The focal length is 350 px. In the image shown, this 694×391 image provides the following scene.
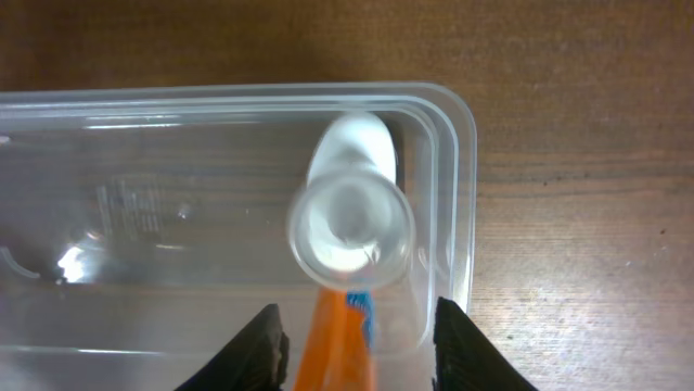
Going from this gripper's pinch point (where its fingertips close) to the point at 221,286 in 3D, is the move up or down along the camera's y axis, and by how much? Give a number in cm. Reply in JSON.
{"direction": "down", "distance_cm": 3.0}

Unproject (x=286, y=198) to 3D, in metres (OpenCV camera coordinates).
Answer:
(-0.037, 0.003, 0.232)

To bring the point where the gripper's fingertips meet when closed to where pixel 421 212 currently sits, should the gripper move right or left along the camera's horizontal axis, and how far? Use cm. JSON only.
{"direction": "right", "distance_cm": 5.0}

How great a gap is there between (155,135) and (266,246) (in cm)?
10.2

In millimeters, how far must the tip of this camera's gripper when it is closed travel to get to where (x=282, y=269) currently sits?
156

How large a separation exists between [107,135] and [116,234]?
69 mm

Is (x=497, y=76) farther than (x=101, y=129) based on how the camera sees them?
No

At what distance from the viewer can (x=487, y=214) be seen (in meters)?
0.225

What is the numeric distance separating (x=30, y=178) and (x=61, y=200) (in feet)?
0.082

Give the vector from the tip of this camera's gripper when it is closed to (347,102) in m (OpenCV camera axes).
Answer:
(0.002, -0.091, 0.122)

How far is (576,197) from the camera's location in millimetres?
219

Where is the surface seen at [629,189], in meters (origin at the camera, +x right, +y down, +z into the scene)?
(0.177, -0.003, 0.216)

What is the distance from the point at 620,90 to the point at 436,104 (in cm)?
10.7

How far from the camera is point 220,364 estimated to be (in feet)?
0.213

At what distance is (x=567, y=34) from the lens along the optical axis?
201 millimetres

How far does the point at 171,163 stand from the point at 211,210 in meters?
0.040

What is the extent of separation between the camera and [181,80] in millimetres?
221

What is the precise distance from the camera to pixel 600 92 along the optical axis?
0.206 meters

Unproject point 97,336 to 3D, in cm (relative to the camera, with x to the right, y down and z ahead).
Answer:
(-18.8, 10.8, 26.5)

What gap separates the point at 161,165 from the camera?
232mm

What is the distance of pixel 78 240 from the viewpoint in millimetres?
249

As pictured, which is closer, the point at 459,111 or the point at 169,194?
the point at 459,111

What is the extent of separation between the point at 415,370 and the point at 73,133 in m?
0.288

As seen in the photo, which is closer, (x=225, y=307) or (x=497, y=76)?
(x=497, y=76)

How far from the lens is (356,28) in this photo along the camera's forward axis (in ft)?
0.684
